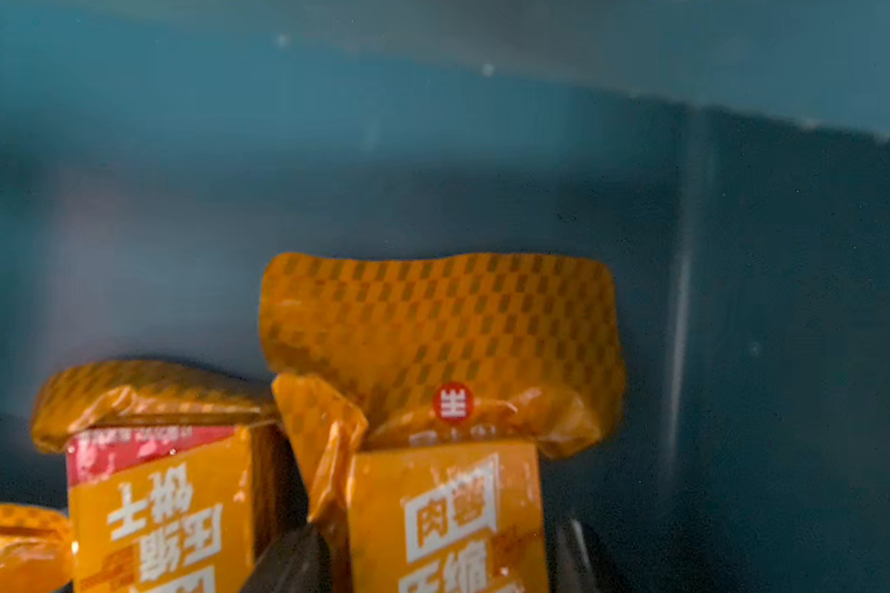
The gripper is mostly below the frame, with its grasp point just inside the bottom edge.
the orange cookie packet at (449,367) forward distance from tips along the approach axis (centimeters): 1.9
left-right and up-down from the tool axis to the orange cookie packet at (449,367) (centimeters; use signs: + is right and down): (0.3, -2.6)
